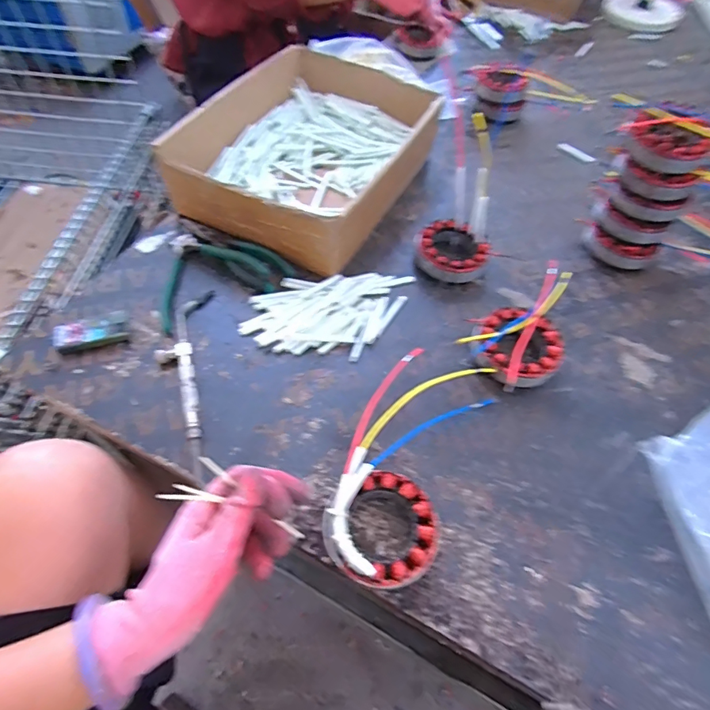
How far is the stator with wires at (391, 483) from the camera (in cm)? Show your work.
Opposite edges: (421, 349), (348, 577)
Physical span ≈ 21.3 cm
Span in the image = √((421 - 348)² + (577 - 349)²) = 239 px
Focal length ≈ 450 px
Depth = focal length × physical span / span in the image = 450 × 21.3 / 239 = 40.1 cm
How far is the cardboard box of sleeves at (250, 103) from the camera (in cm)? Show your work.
Opposite edges: (185, 115), (394, 205)
Physical span ≈ 30.3 cm
Span in the image = √((394 - 185)² + (205 - 115)²) = 228 px
Depth = focal length × physical span / span in the image = 450 × 30.3 / 228 = 59.8 cm
